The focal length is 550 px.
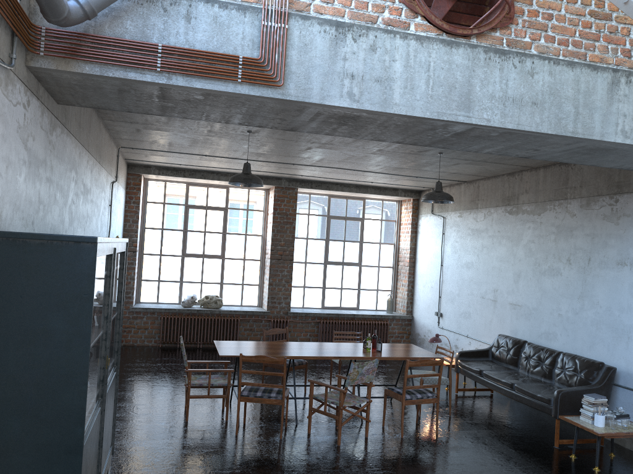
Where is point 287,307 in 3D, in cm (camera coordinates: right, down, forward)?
(-68, 162, 1265)

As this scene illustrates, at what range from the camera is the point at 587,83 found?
4.85 metres

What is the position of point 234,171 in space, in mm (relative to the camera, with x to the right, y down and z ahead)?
(-1793, -1428, 12002)

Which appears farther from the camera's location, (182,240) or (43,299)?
(182,240)

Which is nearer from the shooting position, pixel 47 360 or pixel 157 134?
pixel 47 360

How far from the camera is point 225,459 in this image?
230 inches

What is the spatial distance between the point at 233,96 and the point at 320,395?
4161mm

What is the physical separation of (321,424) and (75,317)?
4.65m

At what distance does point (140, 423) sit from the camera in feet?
22.4

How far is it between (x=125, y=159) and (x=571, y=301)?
8533 millimetres

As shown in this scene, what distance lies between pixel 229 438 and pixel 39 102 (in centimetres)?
427

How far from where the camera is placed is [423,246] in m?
13.1

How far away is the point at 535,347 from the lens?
8.38 metres

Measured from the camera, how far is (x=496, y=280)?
1004 centimetres

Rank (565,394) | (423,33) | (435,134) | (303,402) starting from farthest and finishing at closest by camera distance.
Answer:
(303,402) → (565,394) → (435,134) → (423,33)

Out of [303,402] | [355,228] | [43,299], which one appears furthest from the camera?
[355,228]

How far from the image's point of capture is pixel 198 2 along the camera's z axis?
3999 mm

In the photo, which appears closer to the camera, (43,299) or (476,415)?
(43,299)

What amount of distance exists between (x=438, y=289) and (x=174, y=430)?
7.20 m

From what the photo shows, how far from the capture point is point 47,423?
3.24m

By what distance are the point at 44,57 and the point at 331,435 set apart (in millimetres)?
5220

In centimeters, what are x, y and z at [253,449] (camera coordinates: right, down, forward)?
(-71, 240, 618)

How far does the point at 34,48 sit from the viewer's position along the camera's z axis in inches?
145
